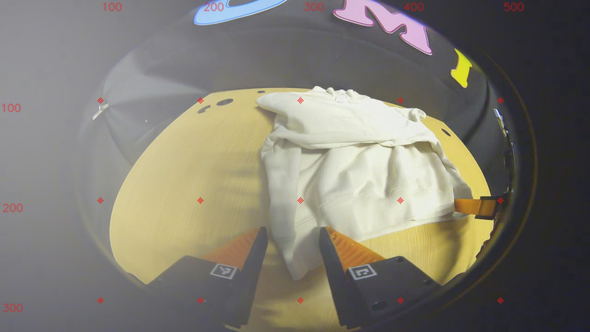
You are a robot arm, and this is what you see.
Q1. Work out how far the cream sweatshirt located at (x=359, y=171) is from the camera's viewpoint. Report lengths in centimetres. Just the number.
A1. 18.5

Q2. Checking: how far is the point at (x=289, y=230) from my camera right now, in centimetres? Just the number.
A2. 13.3

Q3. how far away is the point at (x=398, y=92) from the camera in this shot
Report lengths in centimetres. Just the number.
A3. 34.4

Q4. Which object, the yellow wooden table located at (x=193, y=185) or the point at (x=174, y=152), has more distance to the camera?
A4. point at (x=174, y=152)

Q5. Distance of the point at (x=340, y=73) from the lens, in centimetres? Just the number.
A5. 32.9

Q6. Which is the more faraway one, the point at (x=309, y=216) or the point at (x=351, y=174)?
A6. point at (x=351, y=174)

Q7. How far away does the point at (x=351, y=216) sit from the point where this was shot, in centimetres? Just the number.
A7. 14.3

